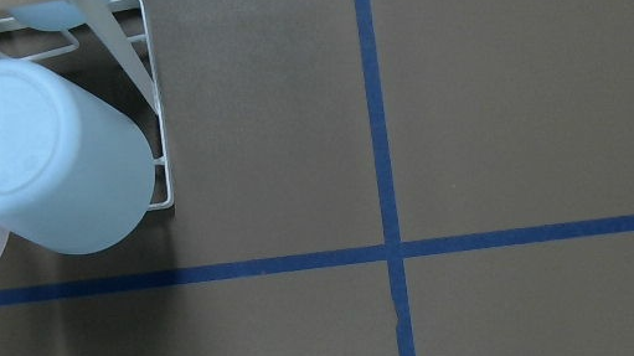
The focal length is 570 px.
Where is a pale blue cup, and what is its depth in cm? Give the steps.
Location: (26, 149)
Edge pixels: (2, 226), (78, 87)
Apparent size = √((78 − 2)² + (226 − 87)²) = 158 px
Actual size ≈ 5.8 cm
Distance = focal length × actual size ÷ apparent size = 570 × 5.8 ÷ 158 = 20.9 cm
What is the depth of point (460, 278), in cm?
35.1
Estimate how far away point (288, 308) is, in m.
0.353
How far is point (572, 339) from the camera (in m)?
0.347
